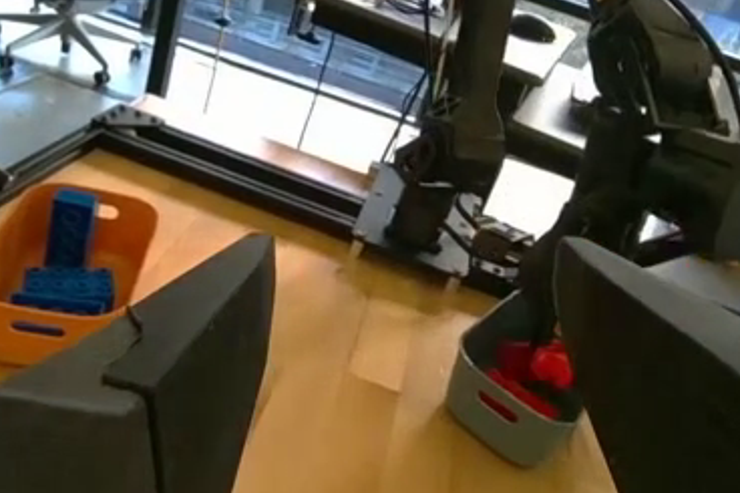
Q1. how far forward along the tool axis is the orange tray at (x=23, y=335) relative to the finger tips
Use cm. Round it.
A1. About 26 cm.

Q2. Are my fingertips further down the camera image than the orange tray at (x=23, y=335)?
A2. No.

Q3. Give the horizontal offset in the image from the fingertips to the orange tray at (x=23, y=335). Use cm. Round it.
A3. Estimate: 23 cm left.

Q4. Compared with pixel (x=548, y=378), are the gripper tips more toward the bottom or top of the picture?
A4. The gripper tips are closer to the top edge than pixel (x=548, y=378).

